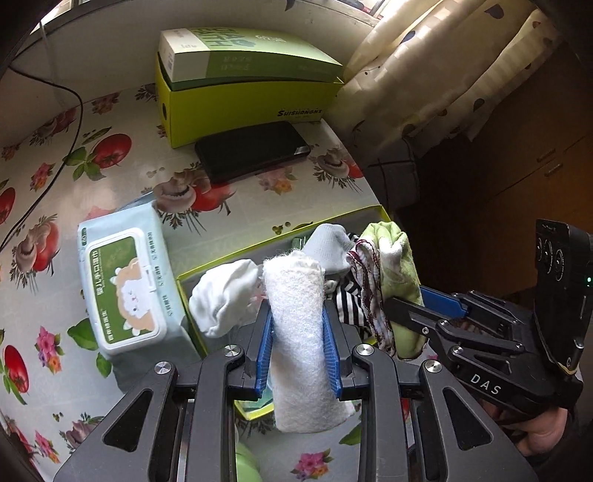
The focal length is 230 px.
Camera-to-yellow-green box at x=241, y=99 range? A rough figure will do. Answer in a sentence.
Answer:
The yellow-green box at x=241, y=99 is at a depth of 248 mm.
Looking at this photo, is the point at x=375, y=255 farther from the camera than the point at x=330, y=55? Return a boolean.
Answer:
False
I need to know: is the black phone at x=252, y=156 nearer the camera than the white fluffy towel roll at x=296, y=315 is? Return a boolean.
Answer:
False
